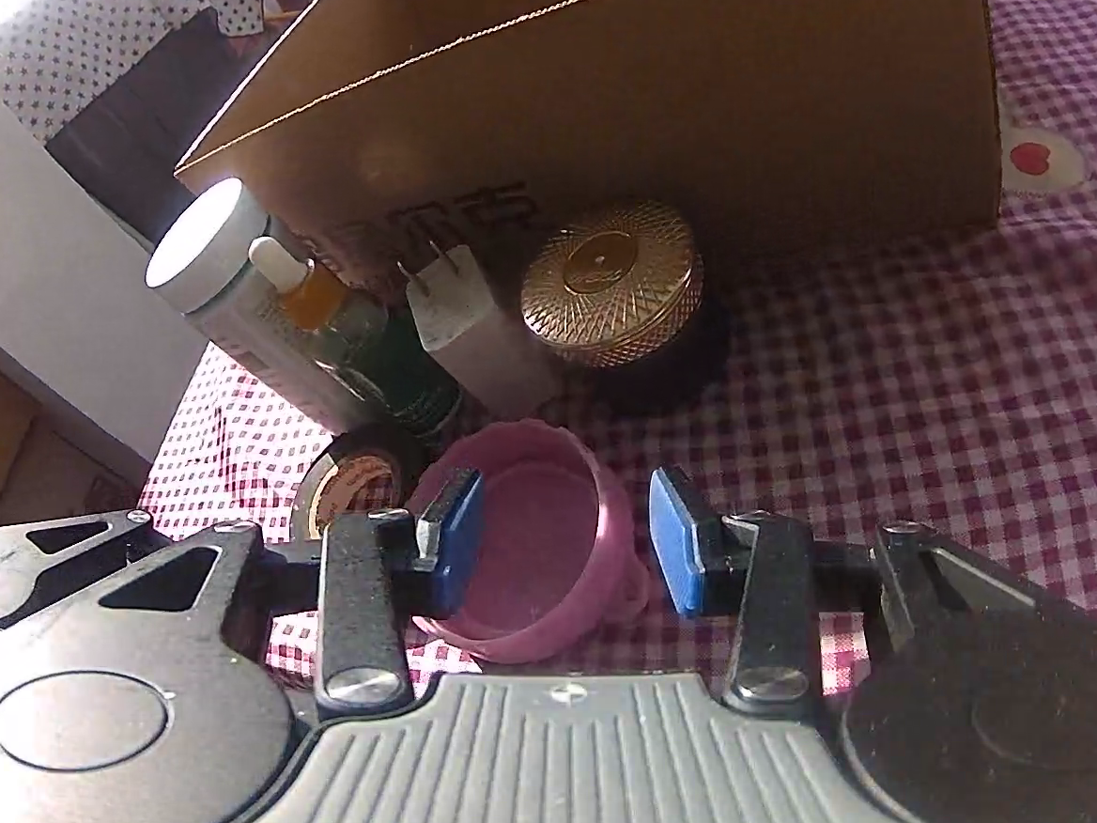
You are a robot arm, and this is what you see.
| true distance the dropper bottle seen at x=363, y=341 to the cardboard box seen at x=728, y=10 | 150 millimeters. |
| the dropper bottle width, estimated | 29 millimeters. |
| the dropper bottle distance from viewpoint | 224 millimeters. |
